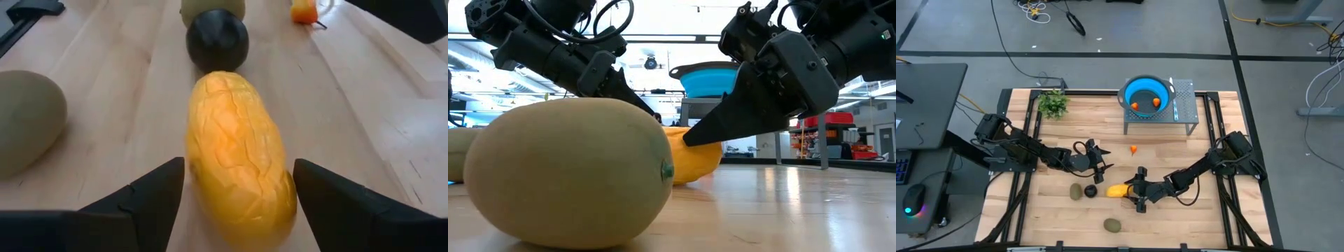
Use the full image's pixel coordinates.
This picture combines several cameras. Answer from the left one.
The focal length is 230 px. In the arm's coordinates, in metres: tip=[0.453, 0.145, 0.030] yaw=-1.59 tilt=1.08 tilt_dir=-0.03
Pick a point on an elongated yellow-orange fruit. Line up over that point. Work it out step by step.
Elongated yellow-orange fruit: pixel (238, 161)
Where the gripper would land: (244, 166)
Error right in the picture ~ -0.004 m
Error up in the picture ~ -0.005 m, after correcting for the viewing angle (in raw pixels, the point is above the landing spot)
Picture right, in the arm's axes = (cos(yaw), sin(yaw)) = (cos(-1.59), sin(-1.59)) = (-0.019, -1.000)
Picture up, in the arm's axes = (-sin(yaw), cos(yaw)) = (1.000, -0.019)
Move = error right * picture right + error up * picture up = -0.004 * (-0.019, -1.000) + (-0.005) * (1.000, -0.019) = (-0.005, 0.004) m
Target = tip + move = (0.453, 0.145) + (-0.005, 0.004) = (0.448, 0.149) m
Distance to move = sqrt((-0.005)**2 + 0.004**2) = 0.006 m
Lined up already (within 0.02 m)? 0.006 < 0.02, so yes
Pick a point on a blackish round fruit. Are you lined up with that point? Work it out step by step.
Blackish round fruit: pixel (218, 40)
Where the gripper would land: (244, 166)
Error right in the picture ~ -0.015 m
Error up in the picture ~ 0.122 m
Picture right, in the arm's axes = (cos(yaw), sin(yaw)) = (cos(-1.59), sin(-1.59)) = (-0.019, -1.000)
Picture up, in the arm's axes = (-sin(yaw), cos(yaw)) = (1.000, -0.019)
Move = error right * picture right + error up * picture up = -0.015 * (-0.019, -1.000) + 0.122 * (1.000, -0.019) = (0.122, 0.013) m
Target = tip + move = (0.453, 0.145) + (0.122, 0.013) = (0.575, 0.158) m
Distance to move = sqrt(0.122**2 + 0.013**2) = 0.123 m
Lined up (within 0.02 m)? 0.123 >= 0.02, so no
